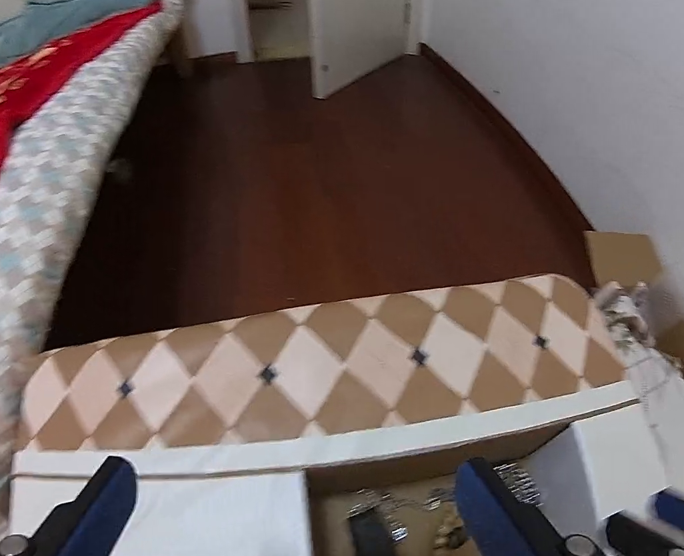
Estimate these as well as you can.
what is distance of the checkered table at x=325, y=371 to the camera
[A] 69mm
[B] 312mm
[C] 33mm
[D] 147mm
B
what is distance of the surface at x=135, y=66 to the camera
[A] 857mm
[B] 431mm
A
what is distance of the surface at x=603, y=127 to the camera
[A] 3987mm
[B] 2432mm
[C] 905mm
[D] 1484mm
C
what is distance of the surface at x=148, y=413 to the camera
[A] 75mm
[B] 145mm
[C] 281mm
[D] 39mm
C
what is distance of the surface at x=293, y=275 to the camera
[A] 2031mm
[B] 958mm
B
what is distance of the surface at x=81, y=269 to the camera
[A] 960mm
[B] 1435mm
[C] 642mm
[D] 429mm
A
